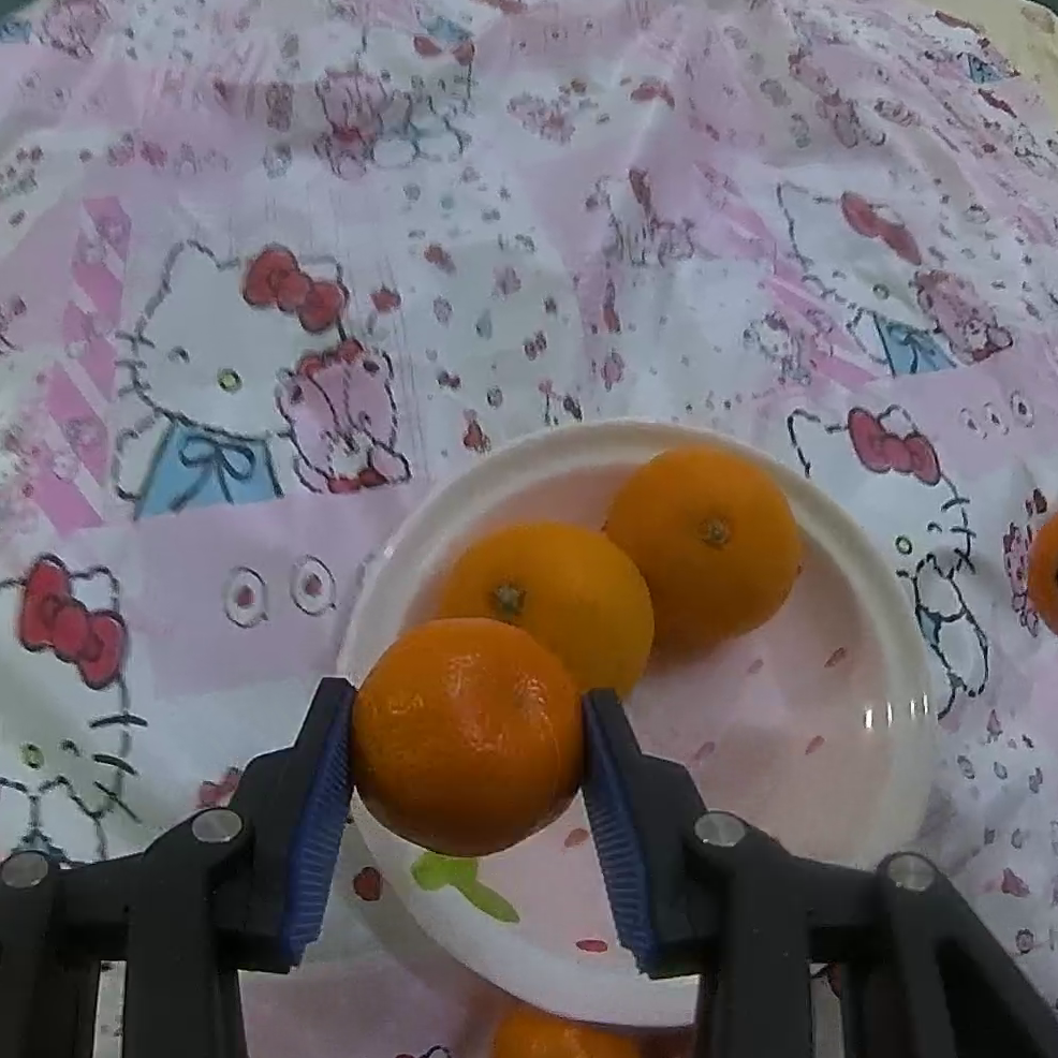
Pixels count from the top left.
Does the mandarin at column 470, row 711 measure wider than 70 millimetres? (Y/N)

N

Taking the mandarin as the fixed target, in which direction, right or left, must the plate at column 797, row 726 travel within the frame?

left

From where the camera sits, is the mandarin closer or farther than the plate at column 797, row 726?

closer

